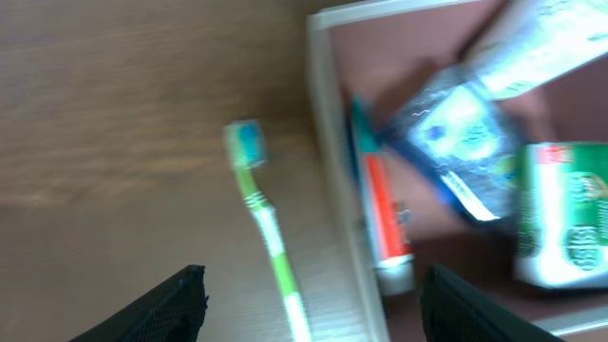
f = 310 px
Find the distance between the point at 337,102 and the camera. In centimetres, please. 17 centimetres
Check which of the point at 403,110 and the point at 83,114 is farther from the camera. The point at 83,114
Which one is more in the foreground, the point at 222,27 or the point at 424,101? The point at 424,101
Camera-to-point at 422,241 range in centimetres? 25 centimetres
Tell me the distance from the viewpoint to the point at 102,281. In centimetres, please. 24 centimetres
